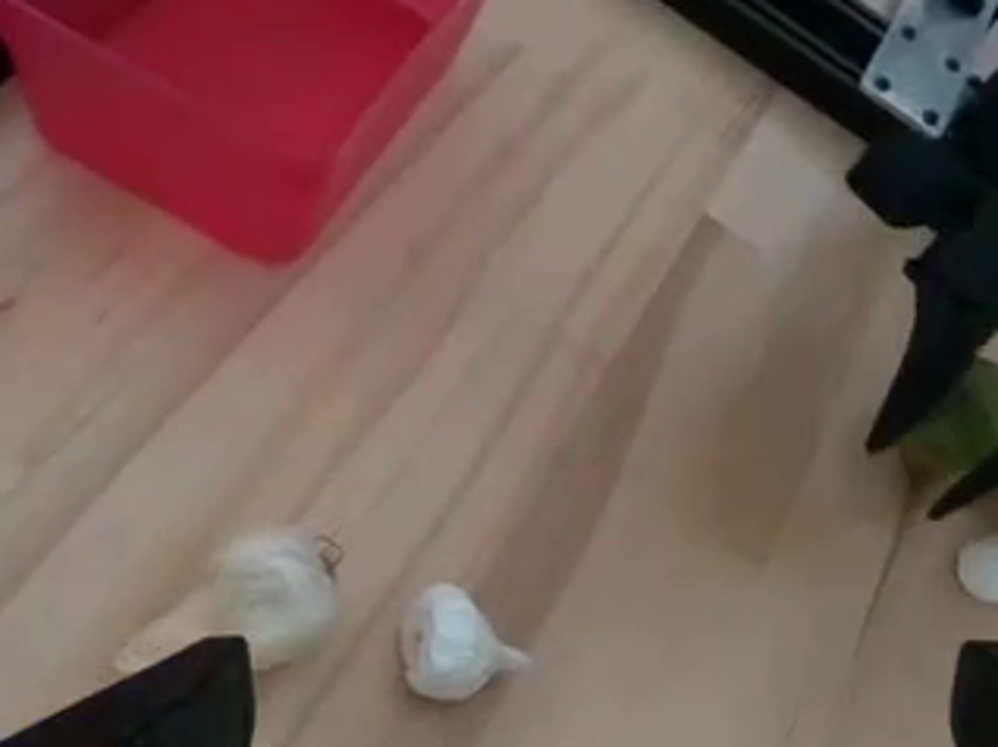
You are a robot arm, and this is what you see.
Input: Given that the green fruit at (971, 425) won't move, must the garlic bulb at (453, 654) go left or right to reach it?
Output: right
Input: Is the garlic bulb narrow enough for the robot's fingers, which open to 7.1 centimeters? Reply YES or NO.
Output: YES.
